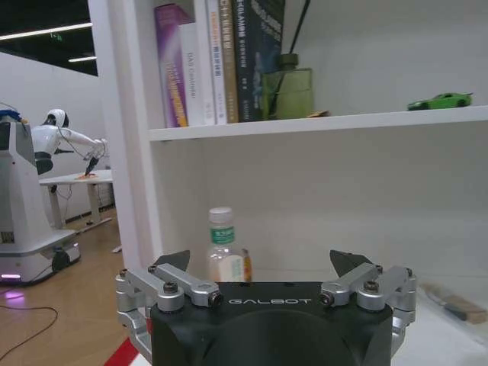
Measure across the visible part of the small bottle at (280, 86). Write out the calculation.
True size ≈ 8.5 cm
Edge pixels: (263, 87), (311, 85)
Size in the image = √((311 − 263)² + (87 − 85)²) = 48 px
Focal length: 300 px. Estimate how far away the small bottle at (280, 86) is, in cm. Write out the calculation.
Depth = focal length × true size / size in the image = 300 × 8.5 / 48 = 53.1 cm
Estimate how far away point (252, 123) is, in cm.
44.6
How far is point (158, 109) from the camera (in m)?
0.513
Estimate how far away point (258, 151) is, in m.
0.691
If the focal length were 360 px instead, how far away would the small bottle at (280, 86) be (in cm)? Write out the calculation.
Depth = focal length × true size / size in the image = 360 × 8.5 / 48 = 63.8 cm
